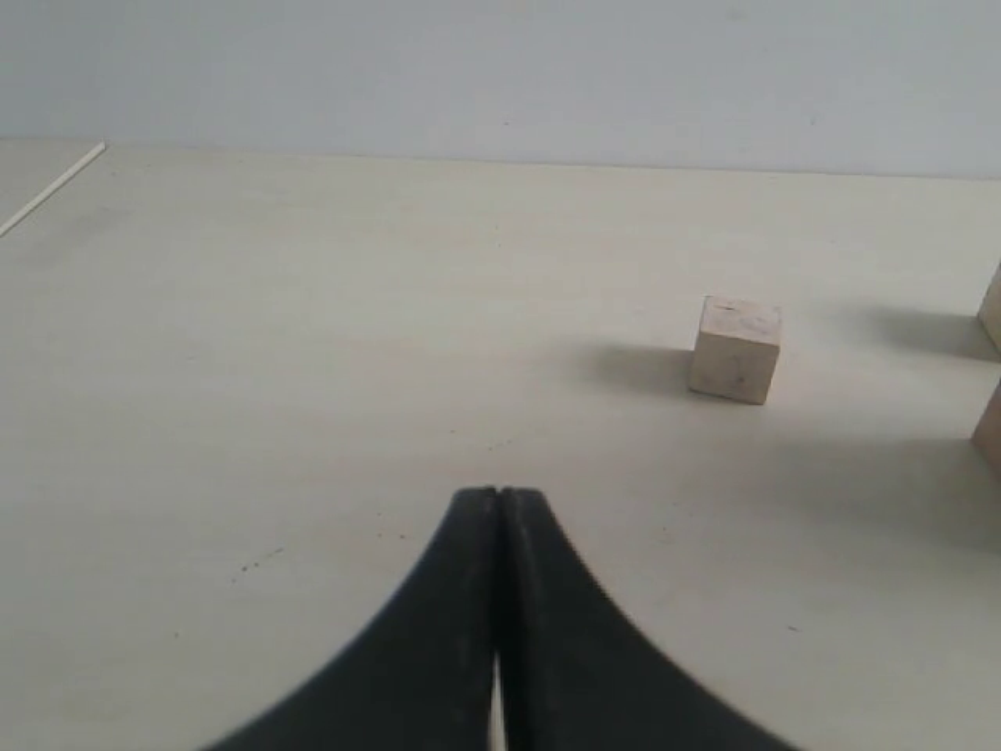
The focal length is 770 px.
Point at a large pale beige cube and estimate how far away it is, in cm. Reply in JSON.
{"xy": [989, 429], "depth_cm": 37.9}
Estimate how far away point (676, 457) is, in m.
0.38
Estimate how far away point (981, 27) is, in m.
0.58
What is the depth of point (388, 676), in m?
0.07
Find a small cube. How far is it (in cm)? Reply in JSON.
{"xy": [739, 343], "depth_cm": 39.3}
